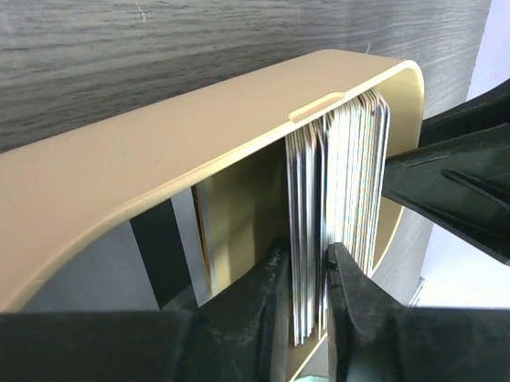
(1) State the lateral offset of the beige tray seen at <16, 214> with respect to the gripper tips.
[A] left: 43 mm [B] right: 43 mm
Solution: A
